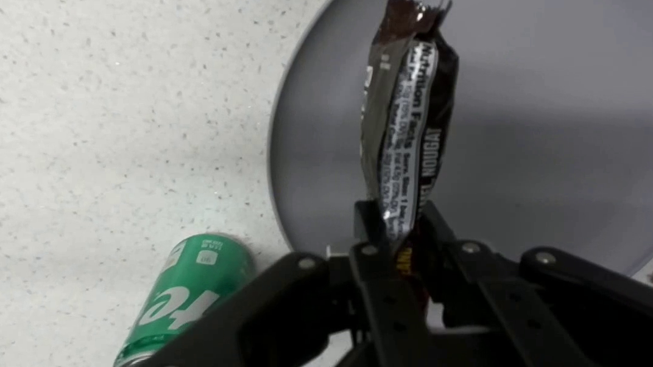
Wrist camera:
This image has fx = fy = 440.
camera range to the green can at pixel (x=180, y=300) = 22 cm
camera range to the dark candy bar at pixel (x=408, y=109) = 13 cm
camera range to the surface at (x=214, y=284) = 24 cm
camera range to the surface at (x=271, y=221) = 29 cm
camera range to the surface at (x=183, y=257) = 26 cm
camera range to the surface at (x=599, y=156) = 28 cm
the green can at pixel (x=180, y=300) to the dark candy bar at pixel (x=408, y=109) straight line = 15 cm
